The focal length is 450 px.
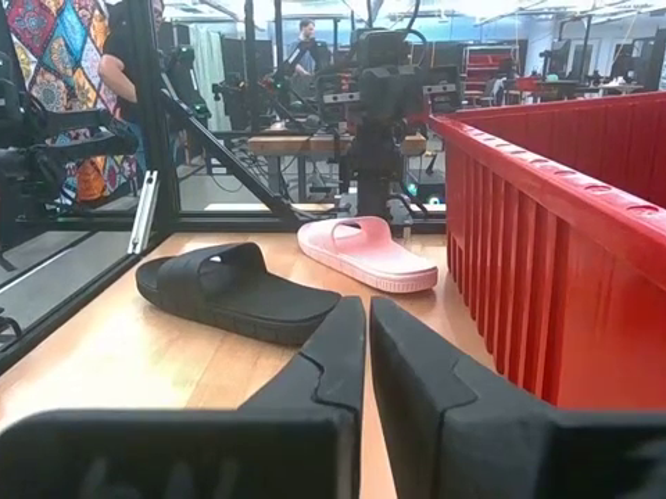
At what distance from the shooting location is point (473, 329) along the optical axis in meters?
0.471

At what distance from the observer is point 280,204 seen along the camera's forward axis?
779mm

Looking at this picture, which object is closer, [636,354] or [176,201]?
[636,354]

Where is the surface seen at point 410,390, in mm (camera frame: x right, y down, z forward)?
(13, 23, 74)

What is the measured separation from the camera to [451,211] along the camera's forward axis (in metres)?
0.536

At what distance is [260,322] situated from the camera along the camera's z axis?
0.442m

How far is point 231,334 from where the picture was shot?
47.5cm

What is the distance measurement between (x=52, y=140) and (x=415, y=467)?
0.956 meters

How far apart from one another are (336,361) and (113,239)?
804 mm

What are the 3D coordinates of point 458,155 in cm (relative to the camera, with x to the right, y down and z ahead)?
(13.2, -9.9, 47.4)

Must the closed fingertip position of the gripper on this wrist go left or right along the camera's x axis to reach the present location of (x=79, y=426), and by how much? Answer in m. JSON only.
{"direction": "left", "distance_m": 0.028}

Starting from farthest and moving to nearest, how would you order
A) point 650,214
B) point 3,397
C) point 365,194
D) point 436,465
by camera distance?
point 365,194, point 3,397, point 650,214, point 436,465

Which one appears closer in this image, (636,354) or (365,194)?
(636,354)

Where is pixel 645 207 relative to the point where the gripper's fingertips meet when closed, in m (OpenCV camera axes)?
(0.101, -0.033, 0.049)

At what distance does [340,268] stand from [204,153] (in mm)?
371

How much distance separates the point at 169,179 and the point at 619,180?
690 mm

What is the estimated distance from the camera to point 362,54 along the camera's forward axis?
0.577m

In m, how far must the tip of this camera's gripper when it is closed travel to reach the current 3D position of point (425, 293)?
0.457

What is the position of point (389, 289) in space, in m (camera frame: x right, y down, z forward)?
(0.067, 0.047, 0.538)

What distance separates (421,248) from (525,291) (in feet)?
1.325

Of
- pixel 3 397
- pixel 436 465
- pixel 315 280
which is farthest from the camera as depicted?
pixel 315 280

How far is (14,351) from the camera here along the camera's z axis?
1.440 feet

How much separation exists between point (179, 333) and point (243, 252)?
0.367 feet

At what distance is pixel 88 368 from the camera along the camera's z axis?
0.426m

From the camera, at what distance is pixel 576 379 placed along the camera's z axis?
0.233 meters

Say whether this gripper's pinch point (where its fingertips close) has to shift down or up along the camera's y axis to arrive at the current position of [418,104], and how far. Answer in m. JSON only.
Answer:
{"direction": "up", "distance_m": 0.204}

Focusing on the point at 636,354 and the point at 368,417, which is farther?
the point at 368,417
